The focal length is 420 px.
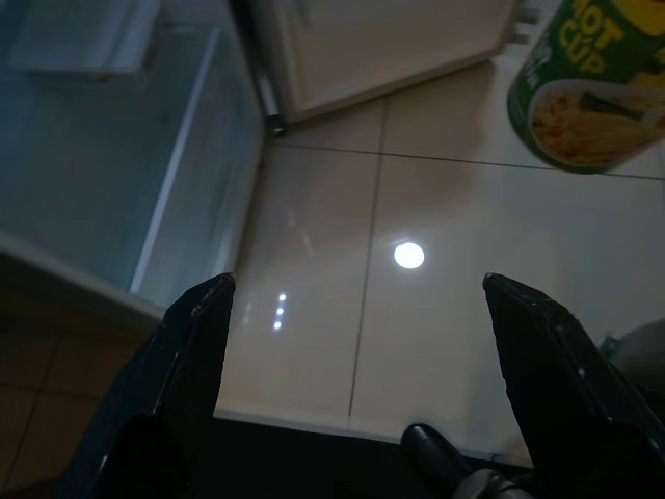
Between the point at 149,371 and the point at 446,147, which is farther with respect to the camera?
the point at 446,147

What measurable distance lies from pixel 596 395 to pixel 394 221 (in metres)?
0.75

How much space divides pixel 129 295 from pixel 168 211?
0.10m

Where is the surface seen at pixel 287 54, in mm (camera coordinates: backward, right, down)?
(-604, -62, -280)

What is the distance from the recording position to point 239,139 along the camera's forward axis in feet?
2.37

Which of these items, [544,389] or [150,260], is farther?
[150,260]

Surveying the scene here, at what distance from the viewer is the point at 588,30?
12.8 cm

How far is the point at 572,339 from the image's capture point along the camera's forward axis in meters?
0.07

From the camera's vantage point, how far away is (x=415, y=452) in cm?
69.6

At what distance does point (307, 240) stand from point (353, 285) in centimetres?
12.5

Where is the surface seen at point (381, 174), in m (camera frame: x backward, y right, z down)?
(-0.836, 0.103, -0.148)

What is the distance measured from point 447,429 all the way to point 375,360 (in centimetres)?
15.6

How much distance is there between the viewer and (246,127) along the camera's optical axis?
74.4 cm

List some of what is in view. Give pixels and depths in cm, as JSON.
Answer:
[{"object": "floor", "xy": [343, 313], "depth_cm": 74.0}]

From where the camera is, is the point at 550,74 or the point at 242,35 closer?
the point at 550,74

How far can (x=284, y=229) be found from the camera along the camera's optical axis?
807mm

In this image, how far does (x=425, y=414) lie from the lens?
0.68 meters

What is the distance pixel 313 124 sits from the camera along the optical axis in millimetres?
873
